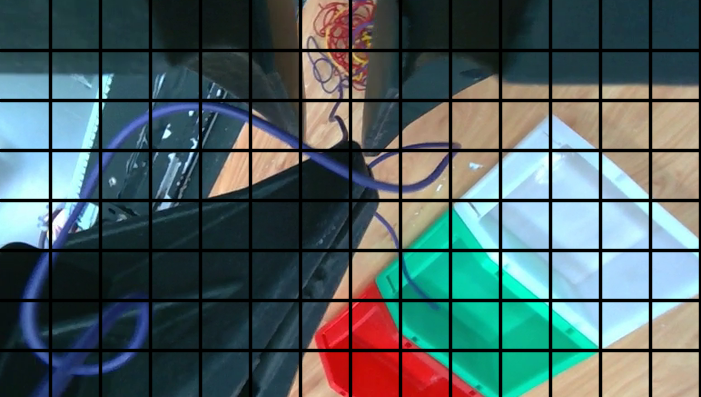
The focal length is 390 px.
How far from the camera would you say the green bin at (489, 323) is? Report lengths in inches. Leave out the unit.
18.5
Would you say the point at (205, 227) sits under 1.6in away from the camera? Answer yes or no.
no
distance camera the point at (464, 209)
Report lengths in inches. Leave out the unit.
15.0
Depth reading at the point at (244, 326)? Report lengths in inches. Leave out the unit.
2.7
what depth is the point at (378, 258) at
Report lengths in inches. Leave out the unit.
18.3
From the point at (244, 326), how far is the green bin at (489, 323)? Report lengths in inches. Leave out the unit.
18.0
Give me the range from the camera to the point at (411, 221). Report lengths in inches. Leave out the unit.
17.2
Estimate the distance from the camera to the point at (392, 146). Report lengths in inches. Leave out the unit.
16.0
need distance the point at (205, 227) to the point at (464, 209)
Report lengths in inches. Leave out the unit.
12.7
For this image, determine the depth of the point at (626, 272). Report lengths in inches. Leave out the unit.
15.3
